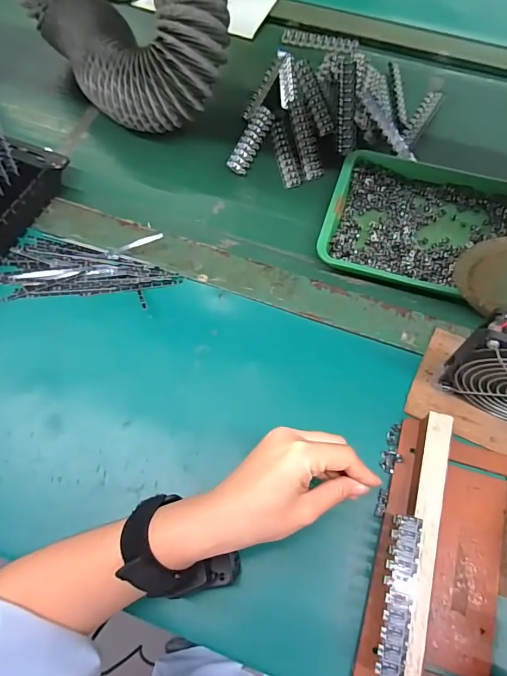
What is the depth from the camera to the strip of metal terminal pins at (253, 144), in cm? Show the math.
Edges: (268, 108), (233, 172)
Actual size parallel to the image plane: about 9.2 cm
Apparent size = sqrt((268 - 233)^2 + (172 - 108)^2) = 73 px
Focal length: about 420 px
Depth = focal length * actual size / apparent size = 420 * 9.2 / 73 = 52.9 cm
